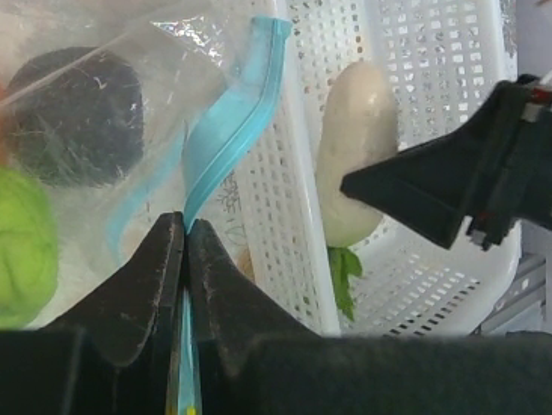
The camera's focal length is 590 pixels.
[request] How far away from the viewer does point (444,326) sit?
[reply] 502 mm
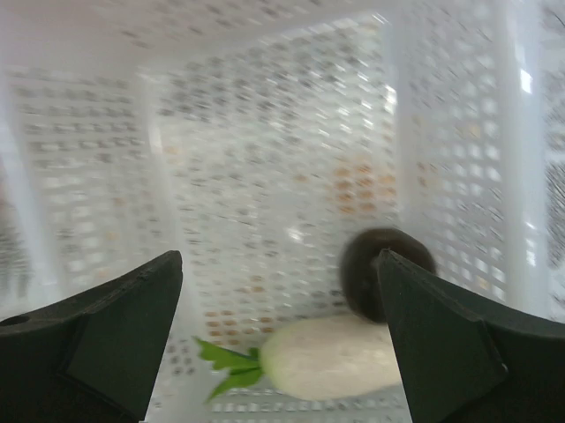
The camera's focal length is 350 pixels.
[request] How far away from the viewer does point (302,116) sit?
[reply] 256 mm
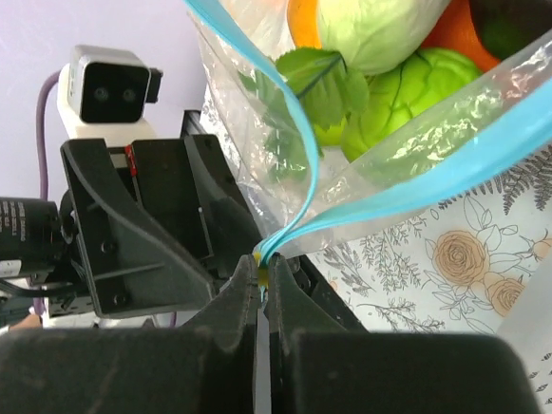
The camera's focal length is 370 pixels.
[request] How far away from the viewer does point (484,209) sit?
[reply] 248 mm
